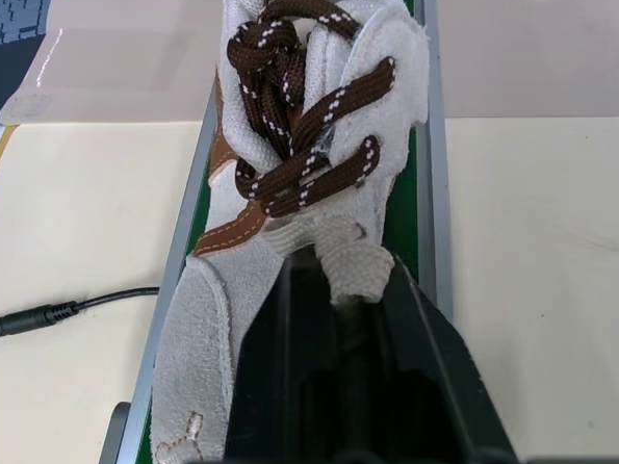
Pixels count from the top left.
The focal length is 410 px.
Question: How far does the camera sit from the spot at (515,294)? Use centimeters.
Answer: 17.5 centimetres

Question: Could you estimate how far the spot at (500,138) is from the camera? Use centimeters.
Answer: 21.4 centimetres

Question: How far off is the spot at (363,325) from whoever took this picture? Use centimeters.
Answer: 7.0 centimetres

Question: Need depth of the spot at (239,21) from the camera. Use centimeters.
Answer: 10.5 centimetres

